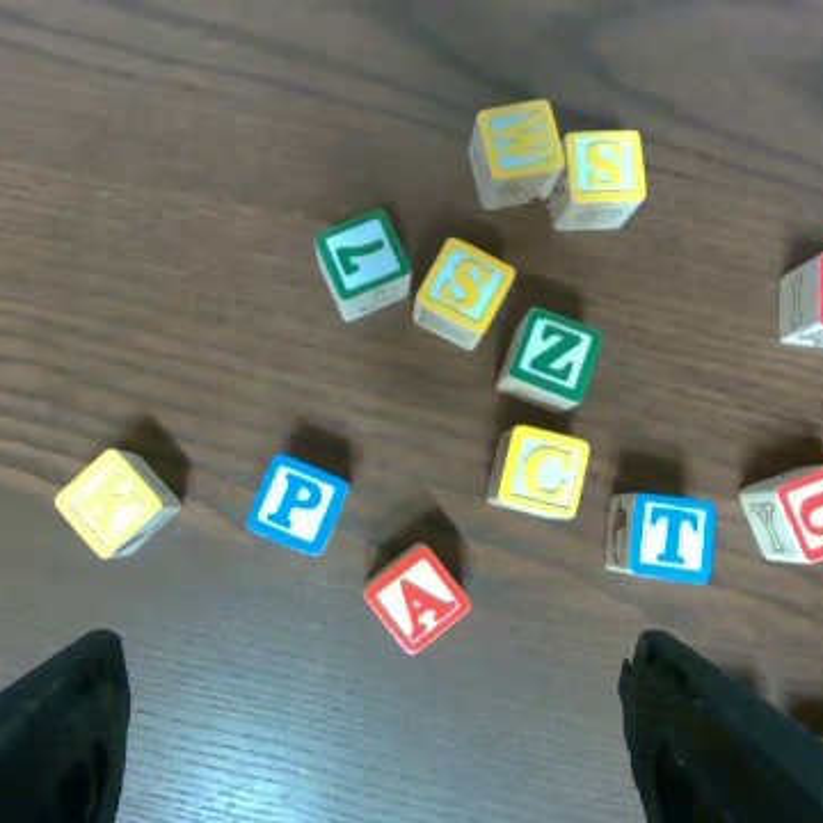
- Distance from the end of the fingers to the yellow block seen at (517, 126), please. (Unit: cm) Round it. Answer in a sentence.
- Measured at the fingertips, my distance to the yellow block seen at (517, 126) is 26 cm.
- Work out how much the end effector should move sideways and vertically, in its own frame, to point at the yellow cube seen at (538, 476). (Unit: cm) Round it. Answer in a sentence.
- The sideways and vertical offset from the gripper's axis to the yellow cube seen at (538, 476) is 6 cm to the right and 7 cm down.
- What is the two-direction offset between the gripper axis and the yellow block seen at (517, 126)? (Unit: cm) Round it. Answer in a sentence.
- The sideways and vertical offset from the gripper's axis to the yellow block seen at (517, 126) is 6 cm to the right and 4 cm up.
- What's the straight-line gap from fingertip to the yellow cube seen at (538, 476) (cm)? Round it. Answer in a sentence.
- The gap from the gripper tips to the yellow cube seen at (538, 476) is around 19 cm.
